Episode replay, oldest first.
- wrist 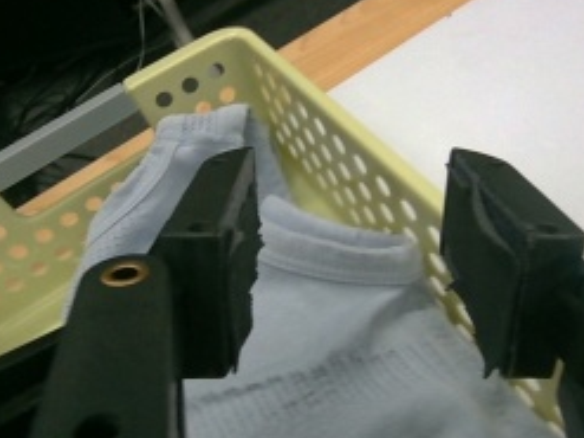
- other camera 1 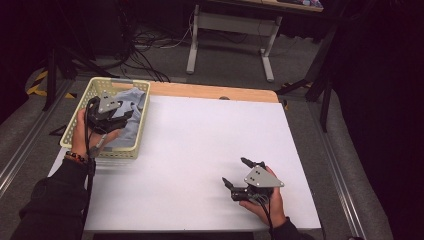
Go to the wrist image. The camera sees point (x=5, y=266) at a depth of 27.2 centimeters.
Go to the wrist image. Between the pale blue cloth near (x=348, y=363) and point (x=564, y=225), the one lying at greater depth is the pale blue cloth near (x=348, y=363).
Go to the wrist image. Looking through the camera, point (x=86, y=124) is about 25.6 centimeters away.
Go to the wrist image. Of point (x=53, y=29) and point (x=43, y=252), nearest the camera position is point (x=43, y=252).
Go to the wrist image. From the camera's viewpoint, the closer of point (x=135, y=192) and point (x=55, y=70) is point (x=135, y=192).
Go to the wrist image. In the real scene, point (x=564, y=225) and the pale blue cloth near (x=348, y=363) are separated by 10.0 centimeters, point to point.
